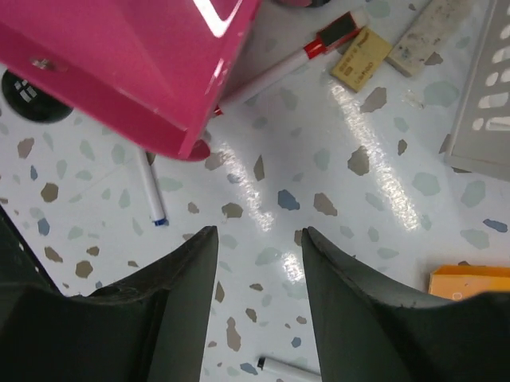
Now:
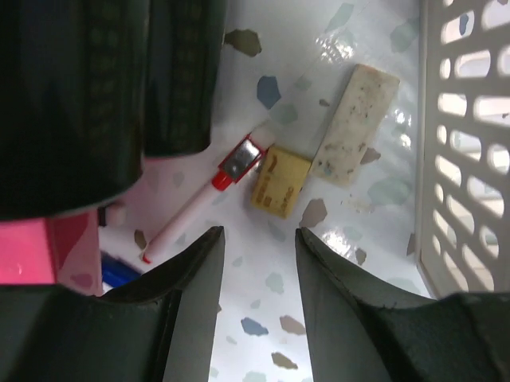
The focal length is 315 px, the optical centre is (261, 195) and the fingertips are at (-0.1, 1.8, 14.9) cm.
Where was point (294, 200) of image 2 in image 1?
[369, 76]
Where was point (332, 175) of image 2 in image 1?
[407, 60]
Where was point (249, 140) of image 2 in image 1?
[350, 15]
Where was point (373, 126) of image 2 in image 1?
[450, 26]
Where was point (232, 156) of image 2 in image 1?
[332, 26]
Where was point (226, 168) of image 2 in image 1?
[323, 36]
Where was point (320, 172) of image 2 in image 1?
[398, 56]
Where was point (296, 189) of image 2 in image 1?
[374, 66]
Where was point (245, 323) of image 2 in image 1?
[281, 195]
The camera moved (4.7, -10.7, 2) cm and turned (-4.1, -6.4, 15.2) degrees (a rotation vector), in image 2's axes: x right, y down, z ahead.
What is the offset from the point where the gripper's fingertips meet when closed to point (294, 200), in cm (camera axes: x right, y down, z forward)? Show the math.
Same point in image 1: (369, 76)
Lens distortion: small
Corrected for the turn = (369, 76) rotated by (4.1, 6.4, -15.2) degrees = (373, 13)
Parallax in y = 13 − 200 = -187 px
Pixels from centre = 13 − 195 = -182 px
Depth = (focal length × move down − pixels from centre × move ahead) ÷ parallax = (315 × (-10.7) − (-182) × 2) ÷ (-187) = (-3370.5 − (-364)) ÷ (-187) = -3006.5 ÷ (-187) = 16.1 cm
Right of the camera = (x − centre x) × depth ÷ focal length = (294 − 261) × 16.1 ÷ 315 = 1.7 cm
Down from the camera = (y − centre y) × depth ÷ focal length = (200 − 195) × 16.1 ÷ 315 = 0.3 cm
From the fingertips = (right, down, depth) − fingertips = (1.7, 0.3, 16.1) − (-0.1, 1.8, 14.9) = (1.8, -1.5, 1.2) cm
Would the fingertips close on that exact spot? no
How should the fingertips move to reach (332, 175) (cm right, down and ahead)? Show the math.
Same point in image 1: (407, 60)
Lens distortion: small
Corrected for the turn = (407, 60) rotated by (4.1, 6.4, -15.2) degrees = (410, -18)
Parallax in y = -18 − 175 = -193 px
Pixels from centre = -18 − 195 = -213 px
Depth = (focal length × move down − pixels from centre × move ahead) ÷ parallax = (315 × (-10.7) − (-213) × 2) ÷ (-193) = (-3370.5 − (-426)) ÷ (-193) = -2944.5 ÷ (-193) = 15.3 cm
Right of the camera = (x − centre x) × depth ÷ focal length = (332 − 261) × 15.3 ÷ 315 = 3.4 cm
Down from the camera = (y − centre y) × depth ÷ focal length = (175 − 195) × 15.3 ÷ 315 = -1.0 cm
From the fingertips = (right, down, depth) − fingertips = (3.4, -1.0, 15.3) − (-0.1, 1.8, 14.9) = (3.5, -2.8, 0.4) cm
Would the fingertips close on that exact spot? no
